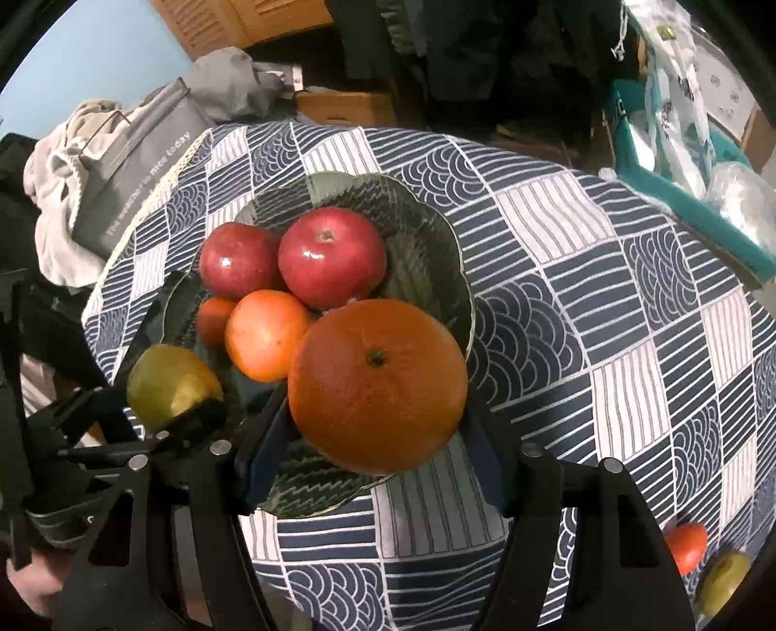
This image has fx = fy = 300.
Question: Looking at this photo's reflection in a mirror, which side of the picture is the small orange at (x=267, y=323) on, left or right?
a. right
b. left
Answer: a

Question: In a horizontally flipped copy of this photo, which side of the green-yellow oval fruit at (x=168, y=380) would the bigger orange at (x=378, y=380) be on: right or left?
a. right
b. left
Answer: b

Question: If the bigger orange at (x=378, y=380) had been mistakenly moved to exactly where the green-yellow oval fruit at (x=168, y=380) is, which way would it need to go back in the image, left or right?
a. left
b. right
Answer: b

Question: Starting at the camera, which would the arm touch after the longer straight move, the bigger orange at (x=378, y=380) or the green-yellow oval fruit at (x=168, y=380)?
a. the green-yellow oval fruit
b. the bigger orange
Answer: a

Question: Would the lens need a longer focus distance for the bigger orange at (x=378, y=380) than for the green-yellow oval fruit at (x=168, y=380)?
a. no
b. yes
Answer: a

